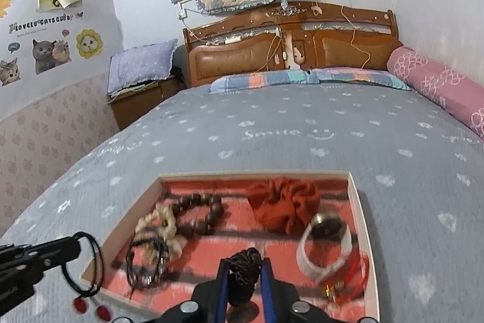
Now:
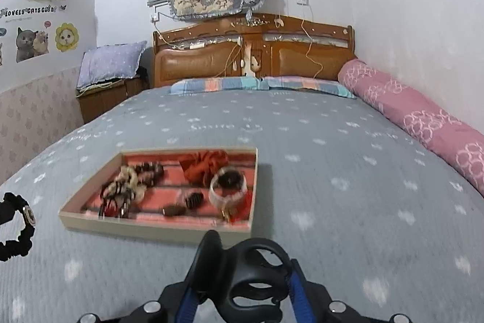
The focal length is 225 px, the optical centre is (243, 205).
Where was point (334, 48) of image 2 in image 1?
[378, 35]
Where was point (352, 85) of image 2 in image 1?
[405, 75]
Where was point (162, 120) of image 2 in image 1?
[206, 125]
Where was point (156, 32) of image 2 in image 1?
[186, 30]
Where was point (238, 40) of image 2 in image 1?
[276, 31]
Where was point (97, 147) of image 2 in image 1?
[131, 164]
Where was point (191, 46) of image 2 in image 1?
[226, 41]
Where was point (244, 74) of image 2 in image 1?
[288, 67]
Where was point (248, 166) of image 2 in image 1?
[340, 197]
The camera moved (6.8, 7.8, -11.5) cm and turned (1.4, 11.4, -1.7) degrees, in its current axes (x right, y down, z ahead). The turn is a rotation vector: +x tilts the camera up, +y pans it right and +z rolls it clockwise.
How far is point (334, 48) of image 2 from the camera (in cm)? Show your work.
Same point in image 1: (378, 35)
Lens distortion: too large to triangulate
Depth by eye ≈ 145.5 cm
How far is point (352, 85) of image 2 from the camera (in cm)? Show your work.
Same point in image 1: (405, 75)
Lens distortion: too large to triangulate
Depth by eye ≈ 126.1 cm
